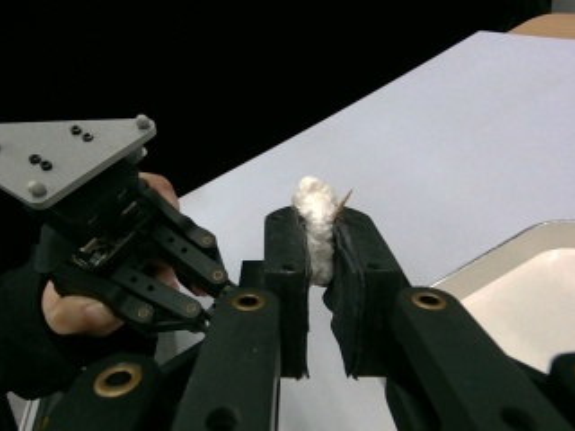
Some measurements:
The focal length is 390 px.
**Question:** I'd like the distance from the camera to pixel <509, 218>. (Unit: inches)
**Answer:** Depth: 10.9 in.

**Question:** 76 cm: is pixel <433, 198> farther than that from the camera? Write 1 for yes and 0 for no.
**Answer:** 0

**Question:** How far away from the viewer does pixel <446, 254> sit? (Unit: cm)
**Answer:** About 27.5 cm.

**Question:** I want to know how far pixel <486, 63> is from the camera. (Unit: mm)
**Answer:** Its depth is about 466 mm.

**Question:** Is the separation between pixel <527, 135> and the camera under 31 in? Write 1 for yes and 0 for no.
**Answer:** 1

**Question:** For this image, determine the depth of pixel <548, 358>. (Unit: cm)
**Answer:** Roughly 19.7 cm.

